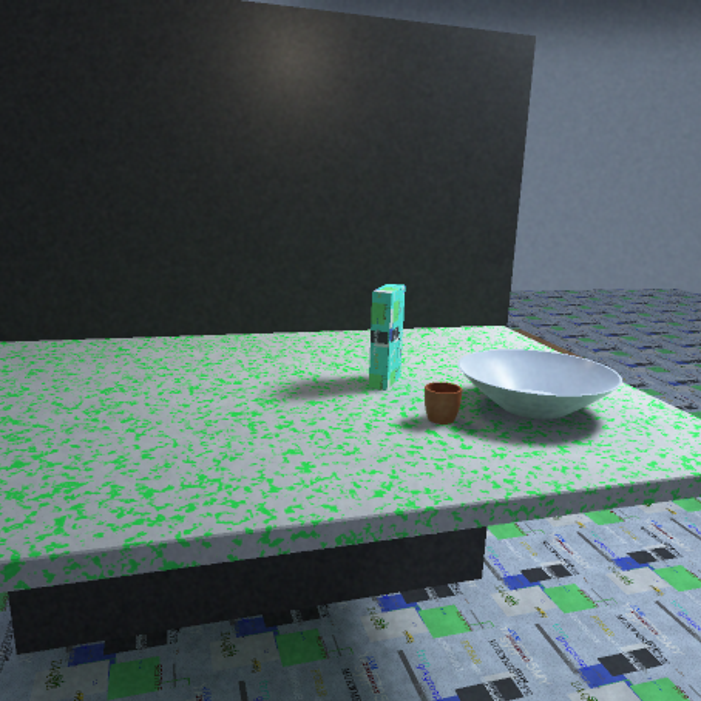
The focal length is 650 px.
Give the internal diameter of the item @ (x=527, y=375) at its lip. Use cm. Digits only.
22.2

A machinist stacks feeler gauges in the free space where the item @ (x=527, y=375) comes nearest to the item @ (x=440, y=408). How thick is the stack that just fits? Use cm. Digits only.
2.0

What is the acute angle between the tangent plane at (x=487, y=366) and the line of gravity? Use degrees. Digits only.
49

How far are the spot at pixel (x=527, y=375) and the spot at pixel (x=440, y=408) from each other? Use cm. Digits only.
22.2

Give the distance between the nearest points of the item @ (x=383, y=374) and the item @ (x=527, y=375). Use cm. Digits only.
10.4

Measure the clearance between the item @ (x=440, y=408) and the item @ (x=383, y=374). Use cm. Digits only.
10.9

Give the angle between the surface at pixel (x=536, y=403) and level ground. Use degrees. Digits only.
42

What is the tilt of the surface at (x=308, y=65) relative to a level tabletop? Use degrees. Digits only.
90

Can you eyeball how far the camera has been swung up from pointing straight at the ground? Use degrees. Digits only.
75

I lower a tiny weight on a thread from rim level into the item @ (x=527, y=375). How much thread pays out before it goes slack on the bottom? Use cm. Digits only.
4.9

